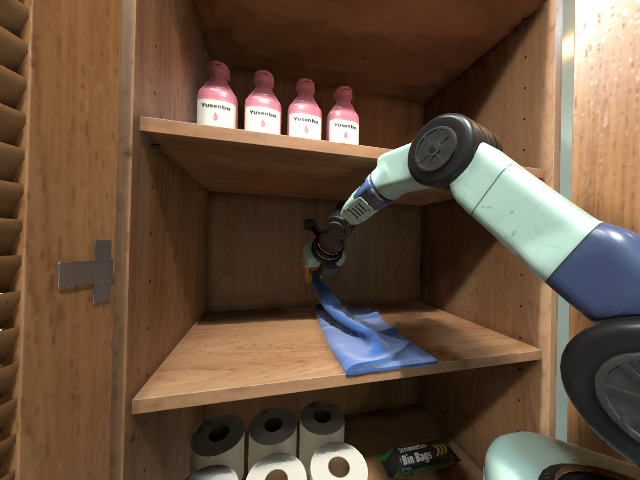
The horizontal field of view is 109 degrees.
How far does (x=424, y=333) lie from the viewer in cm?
49.7

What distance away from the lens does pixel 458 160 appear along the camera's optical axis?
21.3cm

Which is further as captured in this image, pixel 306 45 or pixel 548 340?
pixel 306 45

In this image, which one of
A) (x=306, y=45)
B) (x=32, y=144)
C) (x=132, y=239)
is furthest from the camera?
(x=306, y=45)

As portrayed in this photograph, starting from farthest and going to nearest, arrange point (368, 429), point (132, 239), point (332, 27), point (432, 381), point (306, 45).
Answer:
point (432, 381), point (368, 429), point (306, 45), point (332, 27), point (132, 239)

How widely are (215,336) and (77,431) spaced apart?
0.826ft

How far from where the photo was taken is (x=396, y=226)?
0.750 meters

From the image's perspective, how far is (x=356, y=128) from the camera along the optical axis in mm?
522

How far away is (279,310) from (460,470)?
57.4 cm

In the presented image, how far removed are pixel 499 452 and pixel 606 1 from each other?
667 mm

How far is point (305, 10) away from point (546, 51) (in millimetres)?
474

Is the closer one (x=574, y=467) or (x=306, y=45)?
(x=574, y=467)

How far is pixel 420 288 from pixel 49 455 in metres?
0.806

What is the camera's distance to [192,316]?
50.8 cm

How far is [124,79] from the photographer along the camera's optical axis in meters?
0.261

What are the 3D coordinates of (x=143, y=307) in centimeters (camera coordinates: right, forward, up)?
(-22.9, 29.7, -8.8)

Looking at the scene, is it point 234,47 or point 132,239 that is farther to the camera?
point 234,47

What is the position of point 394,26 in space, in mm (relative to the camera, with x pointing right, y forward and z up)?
(161, 495, 462)

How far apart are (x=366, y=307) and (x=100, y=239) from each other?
59.8cm

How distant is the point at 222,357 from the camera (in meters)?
0.376

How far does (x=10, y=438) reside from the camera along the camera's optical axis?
0.164 m

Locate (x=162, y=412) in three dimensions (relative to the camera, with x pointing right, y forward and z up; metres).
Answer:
(-0.250, 0.363, -0.274)

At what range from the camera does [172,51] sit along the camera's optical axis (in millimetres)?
367
